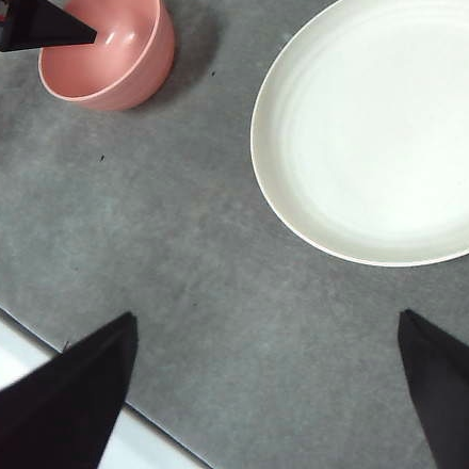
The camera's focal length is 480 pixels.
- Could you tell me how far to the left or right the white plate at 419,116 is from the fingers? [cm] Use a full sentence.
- With respect to the gripper tips, the lateral displacement of the white plate at 419,116 is 10.1 centimetres to the right.
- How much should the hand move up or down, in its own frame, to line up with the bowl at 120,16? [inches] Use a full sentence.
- For the arm to point straight at the bowl at 120,16, its up/down shift in the gripper's frame is 3.1 inches up.
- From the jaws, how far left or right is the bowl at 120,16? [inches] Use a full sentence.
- I need to move sideways to line up with the bowl at 120,16, and the move is 5.4 inches to the left.
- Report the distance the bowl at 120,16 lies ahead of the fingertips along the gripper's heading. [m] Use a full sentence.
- In the pointing direction, the distance still to close between the jaws and the bowl at 120,16 is 0.388 metres.
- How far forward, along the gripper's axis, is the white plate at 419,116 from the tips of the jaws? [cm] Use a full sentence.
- Ignoring sideways offset, the white plate at 419,116 is ahead of the fingertips along the gripper's pointing direction by 21.8 centimetres.
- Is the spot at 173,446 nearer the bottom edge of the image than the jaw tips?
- Yes.
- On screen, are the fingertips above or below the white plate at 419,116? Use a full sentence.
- The fingertips appear below the white plate at 419,116 in the photo.
